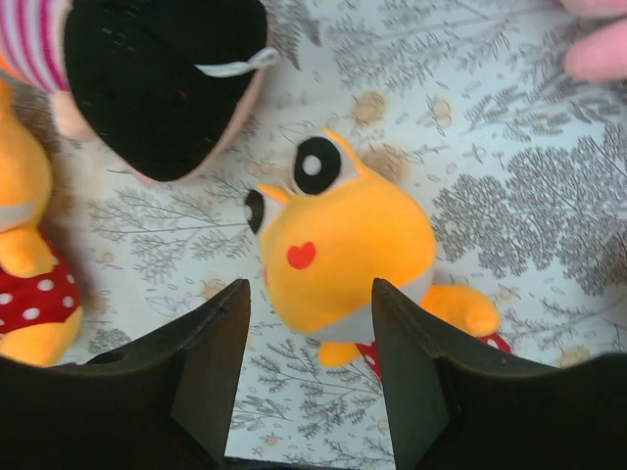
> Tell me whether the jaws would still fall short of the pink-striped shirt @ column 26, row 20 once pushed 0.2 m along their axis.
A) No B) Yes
A)
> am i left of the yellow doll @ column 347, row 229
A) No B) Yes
B)
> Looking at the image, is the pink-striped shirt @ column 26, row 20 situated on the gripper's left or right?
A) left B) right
A)
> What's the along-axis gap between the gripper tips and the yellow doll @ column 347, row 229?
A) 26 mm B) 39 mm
B)
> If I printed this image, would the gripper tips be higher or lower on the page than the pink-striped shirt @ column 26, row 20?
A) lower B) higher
A)
